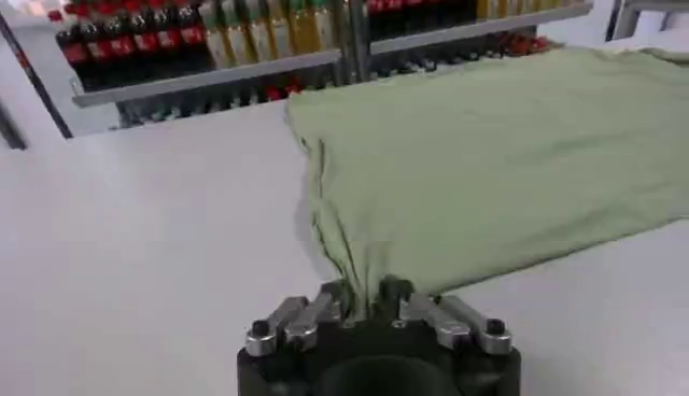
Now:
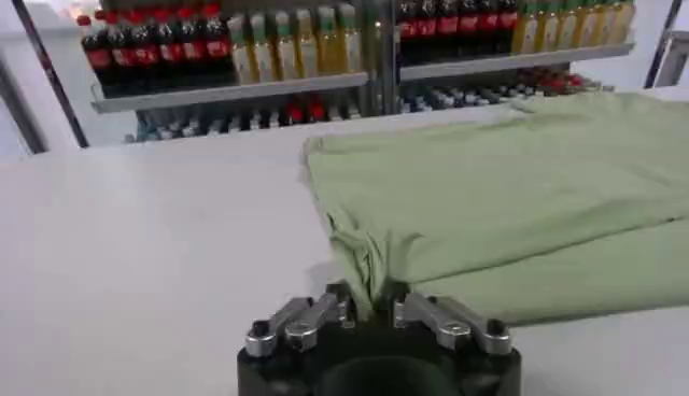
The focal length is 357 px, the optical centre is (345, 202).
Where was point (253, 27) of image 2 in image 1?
[224, 11]
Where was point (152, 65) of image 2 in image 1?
[128, 56]
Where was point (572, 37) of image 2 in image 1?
[533, 1]
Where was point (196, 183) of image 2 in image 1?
[186, 157]
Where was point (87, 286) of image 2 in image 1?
[107, 239]
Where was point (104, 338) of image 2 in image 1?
[129, 271]
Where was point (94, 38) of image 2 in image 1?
[67, 32]
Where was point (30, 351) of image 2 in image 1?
[74, 283]
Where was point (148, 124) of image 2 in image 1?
[129, 115]
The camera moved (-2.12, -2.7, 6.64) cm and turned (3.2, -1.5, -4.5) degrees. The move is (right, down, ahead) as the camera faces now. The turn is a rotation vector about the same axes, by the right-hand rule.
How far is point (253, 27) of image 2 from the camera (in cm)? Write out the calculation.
In image 1: (224, 11)
Lens distortion: small
Without the rotation = (224, 11) rotated by (-3.2, 1.5, 4.5) degrees = (252, 29)
Parallax in y = 29 − 27 = 2 px, too small to triangulate
Depth by eye ≈ 110.5 cm
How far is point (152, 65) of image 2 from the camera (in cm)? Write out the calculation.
In image 1: (128, 56)
Lens distortion: small
Without the rotation = (128, 56) rotated by (-3.2, 1.5, 4.5) degrees = (156, 65)
Parallax in x = 156 − 152 = 4 px, too small to triangulate
Depth by eye ≈ 109.8 cm
